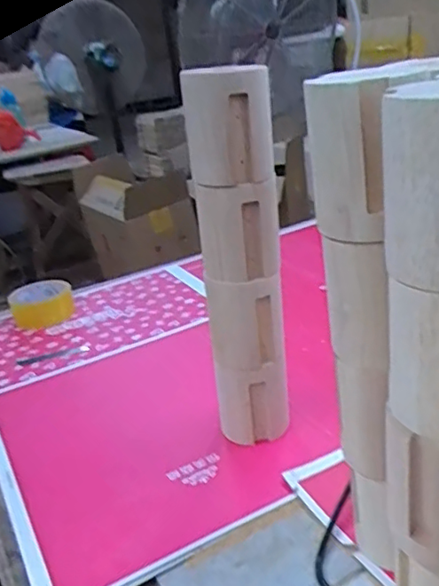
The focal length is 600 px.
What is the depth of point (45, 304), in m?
1.027
